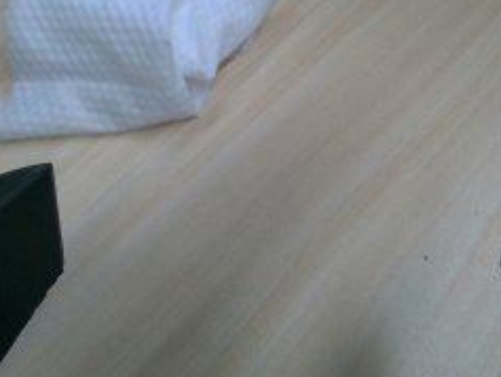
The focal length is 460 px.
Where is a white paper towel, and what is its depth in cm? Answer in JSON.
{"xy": [123, 28], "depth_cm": 14.4}
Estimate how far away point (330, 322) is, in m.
0.131
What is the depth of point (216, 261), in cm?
13.9
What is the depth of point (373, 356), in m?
0.127
